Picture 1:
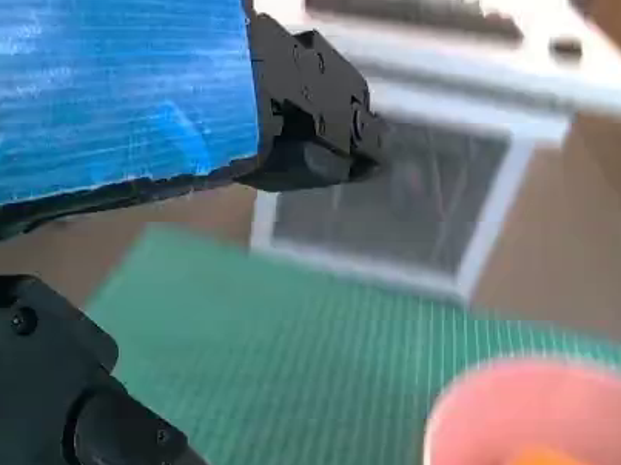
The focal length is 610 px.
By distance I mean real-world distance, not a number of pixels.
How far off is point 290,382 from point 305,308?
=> 9 cm
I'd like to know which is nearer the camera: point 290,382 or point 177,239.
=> Point 290,382
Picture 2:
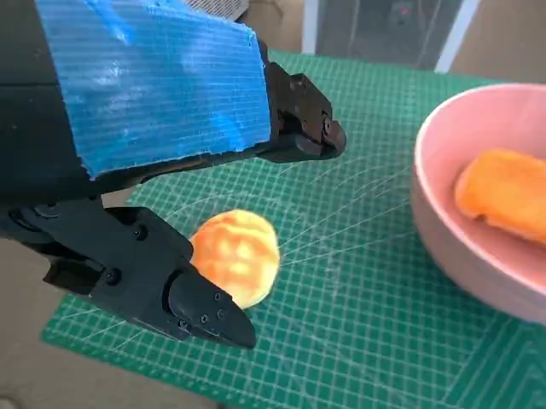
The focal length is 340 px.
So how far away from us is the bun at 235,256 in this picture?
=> 24 cm
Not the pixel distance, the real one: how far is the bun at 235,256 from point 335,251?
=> 10 cm
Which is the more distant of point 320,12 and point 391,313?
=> Point 320,12
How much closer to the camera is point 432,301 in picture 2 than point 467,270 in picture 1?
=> 139 cm
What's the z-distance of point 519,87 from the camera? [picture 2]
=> 27 cm
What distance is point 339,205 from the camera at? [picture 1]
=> 172 cm
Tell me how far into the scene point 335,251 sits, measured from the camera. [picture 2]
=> 29 cm
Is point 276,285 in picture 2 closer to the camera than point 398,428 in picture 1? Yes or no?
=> Yes
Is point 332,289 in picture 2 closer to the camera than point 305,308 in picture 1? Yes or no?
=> Yes
